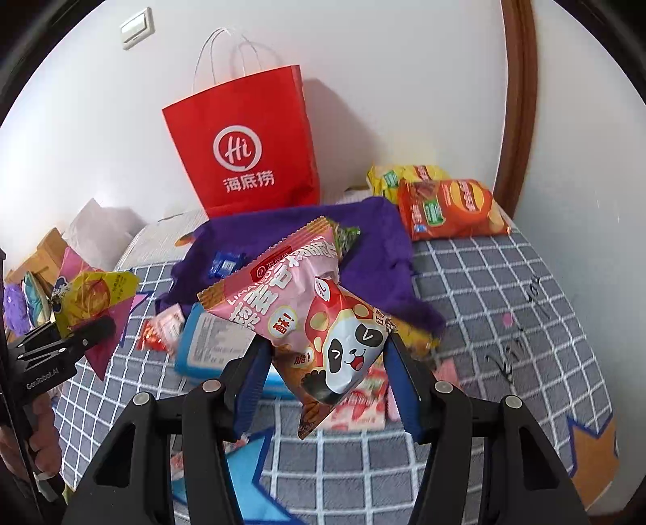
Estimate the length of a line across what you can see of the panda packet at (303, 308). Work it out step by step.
Physical span: about 7.1 cm
Edge pixels: (263, 253), (359, 383)
Apparent span = sqrt((359 - 263)^2 + (383 - 253)^2) = 162 px
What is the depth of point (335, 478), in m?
0.168
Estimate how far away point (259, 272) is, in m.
0.107
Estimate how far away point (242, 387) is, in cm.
7.2
